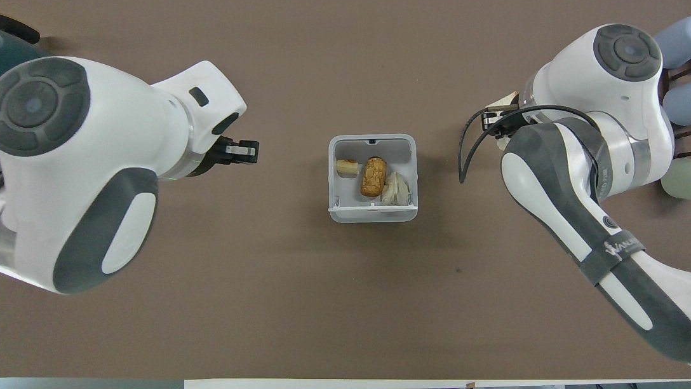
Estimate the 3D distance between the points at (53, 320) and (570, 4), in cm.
118.0
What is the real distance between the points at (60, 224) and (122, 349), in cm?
65.0
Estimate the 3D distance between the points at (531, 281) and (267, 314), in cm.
50.7
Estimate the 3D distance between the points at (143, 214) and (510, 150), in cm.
36.5
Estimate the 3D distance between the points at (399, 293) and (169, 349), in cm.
44.0
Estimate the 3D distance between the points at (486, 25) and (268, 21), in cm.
44.6
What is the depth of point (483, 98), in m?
0.875
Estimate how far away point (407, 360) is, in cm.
81.3
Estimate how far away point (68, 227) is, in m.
0.303
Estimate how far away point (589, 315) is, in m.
0.821
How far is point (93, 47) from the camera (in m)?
0.883
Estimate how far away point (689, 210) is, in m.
0.844
